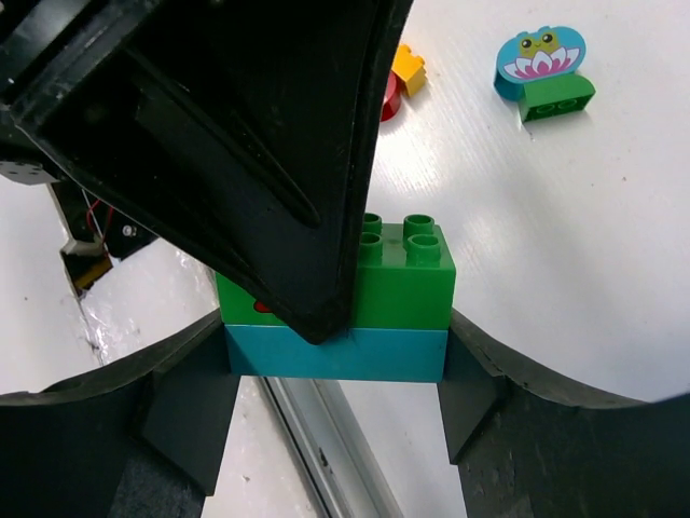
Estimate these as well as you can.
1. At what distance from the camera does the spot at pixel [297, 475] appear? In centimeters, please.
36.0 cm
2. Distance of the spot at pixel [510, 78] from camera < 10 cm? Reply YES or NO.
NO
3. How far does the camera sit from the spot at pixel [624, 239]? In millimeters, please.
321 mm
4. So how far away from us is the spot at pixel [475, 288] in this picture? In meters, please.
0.344 m
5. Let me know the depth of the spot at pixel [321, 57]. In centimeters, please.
7.6 cm
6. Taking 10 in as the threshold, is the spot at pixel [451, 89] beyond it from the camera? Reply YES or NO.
YES
